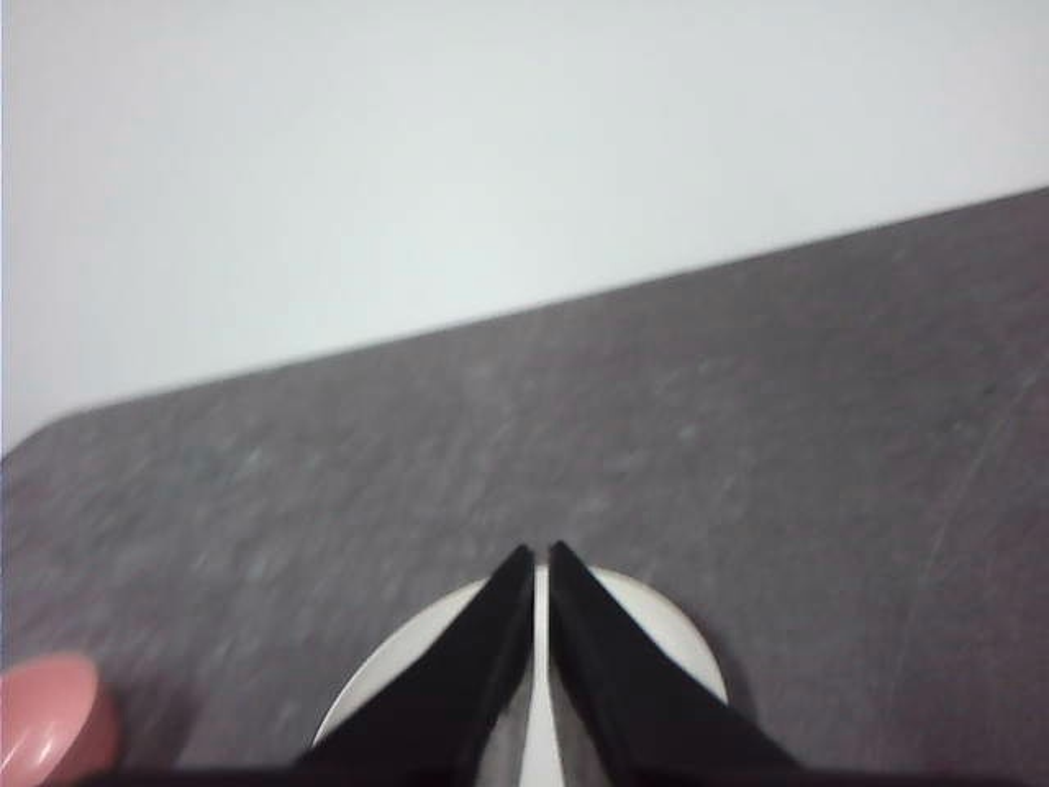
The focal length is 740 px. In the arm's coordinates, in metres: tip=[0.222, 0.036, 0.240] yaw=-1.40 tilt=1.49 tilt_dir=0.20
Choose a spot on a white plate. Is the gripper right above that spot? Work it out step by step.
White plate: at (649, 607)
Spot straight below the gripper: below the picture
Error right in the picture ≈ -0.011 m
Error up in the picture ≈ 0.191 m
Picture right, in the arm's axes = (cos(yaw), sin(yaw)) = (cos(-1.40), sin(-1.40)) = (0.170, -0.985)
Picture up, in the arm's axes = (-sin(yaw), cos(yaw)) = (0.985, 0.170)
Move = error right × picture right + error up × picture up = -0.011 × (0.170, -0.985) + 0.191 × (0.985, 0.170) = (0.186, 0.043) m
Goal = tip + move = (0.222, 0.036) + (0.186, 0.043) = (0.408, 0.079) m
Length of the move = √(0.186² + 0.043²) = 0.191 m
Lined up (within 0.02 m)? 0.191 ≥ 0.02, so no
